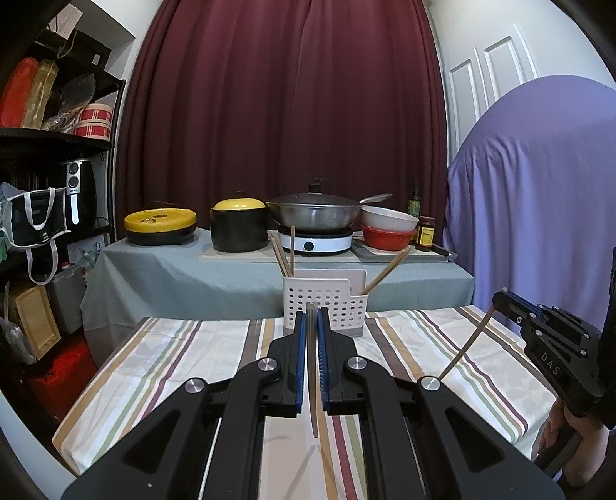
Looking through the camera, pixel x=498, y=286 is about 66 centimeters away.
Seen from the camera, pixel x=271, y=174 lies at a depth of 110 centimeters.
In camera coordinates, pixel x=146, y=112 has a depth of 83 centimeters.
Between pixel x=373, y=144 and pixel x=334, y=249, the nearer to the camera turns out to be pixel x=334, y=249.
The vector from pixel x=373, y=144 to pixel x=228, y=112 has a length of 74 centimeters.
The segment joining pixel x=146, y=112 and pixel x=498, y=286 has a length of 180 centimeters.
